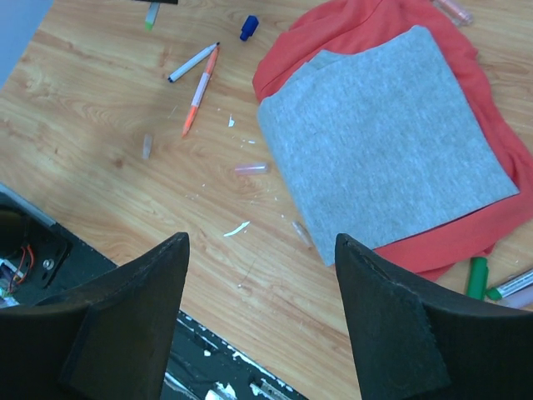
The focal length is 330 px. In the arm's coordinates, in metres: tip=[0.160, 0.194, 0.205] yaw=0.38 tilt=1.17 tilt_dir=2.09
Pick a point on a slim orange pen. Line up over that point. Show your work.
Slim orange pen: pixel (210, 67)
Spot straight below the gripper: (317, 268)
Offset right in the picture ≈ -0.130 m
Offset up in the picture ≈ 0.267 m
Picture right, in the arm's axes = (cos(yaw), sin(yaw)) = (cos(0.38), sin(0.38)) = (0.929, 0.371)
Picture up, in the arm's axes = (-sin(yaw), cos(yaw)) = (-0.371, 0.929)
Move = offset right * picture right + offset up * picture up = -0.130 * (0.929, 0.371) + 0.267 * (-0.371, 0.929) = (-0.220, 0.200) m
New position = tip + move = (0.160, 0.194) + (-0.220, 0.200) = (-0.060, 0.394) m
Length of the move = sqrt((-0.220)^2 + 0.200^2) = 0.297 m
Lined up before moving (within 0.02 m)? 0.297 >= 0.02, so no
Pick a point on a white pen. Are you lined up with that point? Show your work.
White pen: pixel (208, 50)
Spot straight below the gripper: (317, 268)
Offset right in the picture ≈ -0.134 m
Offset up in the picture ≈ 0.296 m
Picture right, in the arm's axes = (cos(yaw), sin(yaw)) = (cos(0.38), sin(0.38)) = (0.929, 0.371)
Picture up, in the arm's axes = (-sin(yaw), cos(yaw)) = (-0.371, 0.929)
Move = offset right * picture right + offset up * picture up = -0.134 * (0.929, 0.371) + 0.296 * (-0.371, 0.929) = (-0.234, 0.225) m
New position = tip + move = (0.160, 0.194) + (-0.234, 0.225) = (-0.074, 0.419) m
Length of the move = sqrt((-0.234)^2 + 0.225^2) = 0.325 m
Lined up (within 0.02 m)? 0.325 >= 0.02, so no
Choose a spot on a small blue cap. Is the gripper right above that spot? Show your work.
Small blue cap: pixel (251, 25)
Spot straight below the gripper: (317, 268)
Offset right in the picture ≈ -0.070 m
Offset up in the picture ≈ 0.315 m
Picture right, in the arm's axes = (cos(yaw), sin(yaw)) = (cos(0.38), sin(0.38)) = (0.929, 0.371)
Picture up, in the arm's axes = (-sin(yaw), cos(yaw)) = (-0.371, 0.929)
Move = offset right * picture right + offset up * picture up = -0.070 * (0.929, 0.371) + 0.315 * (-0.371, 0.929) = (-0.182, 0.267) m
New position = tip + move = (0.160, 0.194) + (-0.182, 0.267) = (-0.022, 0.461) m
Length of the move = sqrt((-0.182)^2 + 0.267^2) = 0.323 m
Lined up (within 0.02 m)? 0.323 >= 0.02, so no
